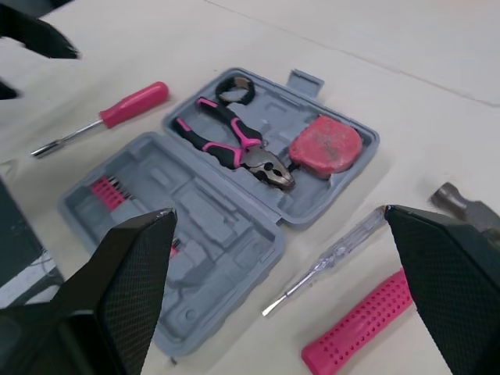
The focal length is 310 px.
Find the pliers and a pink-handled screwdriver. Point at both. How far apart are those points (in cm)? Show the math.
Pliers: pixel (261, 162), depth ≈ 28.2 cm
Pink-handled screwdriver: pixel (153, 95), depth ≈ 36.3 cm
Difference in the image plane ≈ 15.2 cm
Depth difference = 36.3 - 28.2 = 8.1 cm
Straight-line distance = √(difference in the image plane² + depth difference²) = √(15.2² + 8.1²) = 17.2 cm
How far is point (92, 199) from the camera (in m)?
0.307
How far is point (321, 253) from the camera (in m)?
0.250
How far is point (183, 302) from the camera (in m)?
0.233
